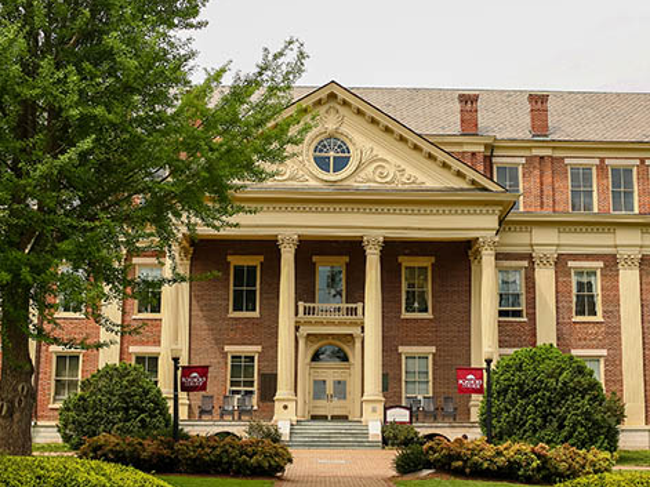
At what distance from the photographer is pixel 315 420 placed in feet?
121

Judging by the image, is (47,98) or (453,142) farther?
(453,142)

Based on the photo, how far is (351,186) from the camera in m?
36.0

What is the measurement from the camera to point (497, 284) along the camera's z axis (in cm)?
3781

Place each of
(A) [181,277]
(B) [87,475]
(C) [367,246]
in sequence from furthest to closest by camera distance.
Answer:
(C) [367,246] > (A) [181,277] > (B) [87,475]

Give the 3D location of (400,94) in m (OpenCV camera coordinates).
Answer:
(3.82, -7.49, 45.02)

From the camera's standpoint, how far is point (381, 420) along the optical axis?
110ft

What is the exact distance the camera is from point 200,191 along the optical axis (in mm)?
18473

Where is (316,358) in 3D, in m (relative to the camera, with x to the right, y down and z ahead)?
(-0.34, 4.89, 38.25)

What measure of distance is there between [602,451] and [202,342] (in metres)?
19.2

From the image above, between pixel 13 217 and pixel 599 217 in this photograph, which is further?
pixel 599 217

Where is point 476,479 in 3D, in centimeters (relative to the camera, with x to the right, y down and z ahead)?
(373, 579, 2189)

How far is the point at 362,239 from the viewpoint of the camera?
1431 inches

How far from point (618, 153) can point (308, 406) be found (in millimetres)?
17938

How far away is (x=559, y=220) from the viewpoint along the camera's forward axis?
3890cm

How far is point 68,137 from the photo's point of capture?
696 inches

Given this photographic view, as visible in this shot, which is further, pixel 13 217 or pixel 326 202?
pixel 326 202

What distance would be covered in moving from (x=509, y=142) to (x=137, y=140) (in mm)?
25870

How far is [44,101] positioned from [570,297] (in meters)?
27.7

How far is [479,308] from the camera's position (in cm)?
3720

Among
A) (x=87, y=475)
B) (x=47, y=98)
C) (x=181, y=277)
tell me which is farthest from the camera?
(x=181, y=277)

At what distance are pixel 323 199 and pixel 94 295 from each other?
1938 cm

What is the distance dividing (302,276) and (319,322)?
2485mm
